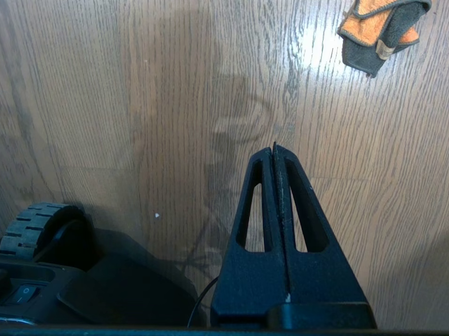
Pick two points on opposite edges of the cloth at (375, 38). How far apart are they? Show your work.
Physical size ≈ 8.8 cm
Endpoints: (343, 38), (418, 38)
Size in the image = 418 - 343 = 75 px
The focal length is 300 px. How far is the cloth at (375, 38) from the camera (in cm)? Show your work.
Depth = focal length * physical size / size in the image = 300 * 8.8 / 75 = 35.2 cm
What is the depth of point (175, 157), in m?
0.47
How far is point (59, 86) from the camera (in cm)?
44.3
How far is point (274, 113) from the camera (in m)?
0.44
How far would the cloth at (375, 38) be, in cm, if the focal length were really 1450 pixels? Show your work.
Depth = focal length * physical size / size in the image = 1450 * 8.8 / 75 = 170.1 cm
